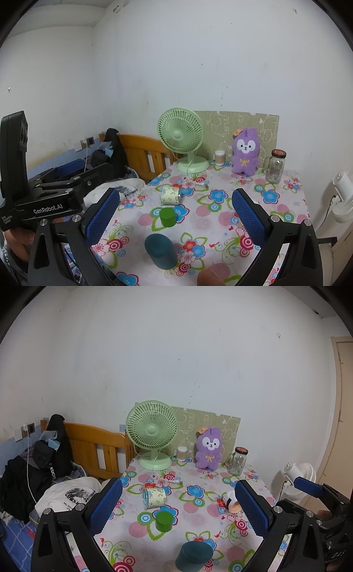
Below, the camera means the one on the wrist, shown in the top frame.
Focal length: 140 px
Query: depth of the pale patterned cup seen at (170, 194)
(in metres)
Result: 0.454 m.
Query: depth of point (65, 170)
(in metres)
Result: 0.163 m.
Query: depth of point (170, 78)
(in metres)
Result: 0.723 m.
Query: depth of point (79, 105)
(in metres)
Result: 1.077 m.
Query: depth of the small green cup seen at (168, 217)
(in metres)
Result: 0.372 m.
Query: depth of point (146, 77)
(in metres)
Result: 0.799 m.
